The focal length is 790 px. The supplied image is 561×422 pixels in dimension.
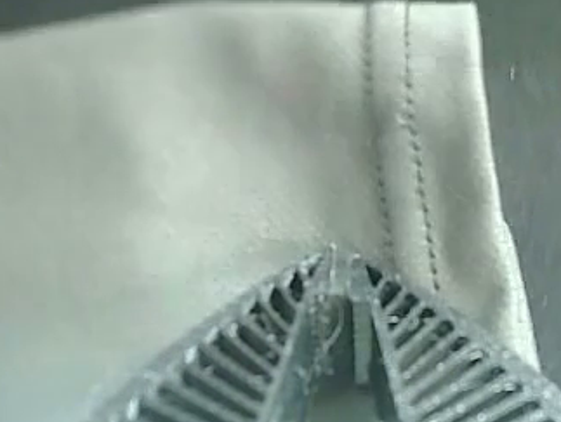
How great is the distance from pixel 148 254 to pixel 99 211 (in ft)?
0.044

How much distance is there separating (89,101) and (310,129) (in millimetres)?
46

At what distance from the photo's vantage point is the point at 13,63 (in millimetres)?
172

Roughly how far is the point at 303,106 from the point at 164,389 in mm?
88

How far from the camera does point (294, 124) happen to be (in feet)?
0.546

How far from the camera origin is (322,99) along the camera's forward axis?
0.166m

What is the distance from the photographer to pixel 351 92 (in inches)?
6.52

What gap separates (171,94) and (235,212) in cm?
2.9

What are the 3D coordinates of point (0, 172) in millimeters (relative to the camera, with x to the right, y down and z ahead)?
(-55, -8, 164)

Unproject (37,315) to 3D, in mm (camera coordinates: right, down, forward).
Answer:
(-45, 19, 155)

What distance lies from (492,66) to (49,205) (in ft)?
0.422

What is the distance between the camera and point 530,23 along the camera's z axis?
229 millimetres

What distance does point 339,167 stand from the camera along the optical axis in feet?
0.536

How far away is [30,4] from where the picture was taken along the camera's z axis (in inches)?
7.94

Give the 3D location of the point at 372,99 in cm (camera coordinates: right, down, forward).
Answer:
(1.9, -2.3, 16.4)

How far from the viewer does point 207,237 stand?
6.26 inches

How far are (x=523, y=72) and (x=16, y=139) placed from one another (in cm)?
13.9

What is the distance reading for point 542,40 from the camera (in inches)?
8.99
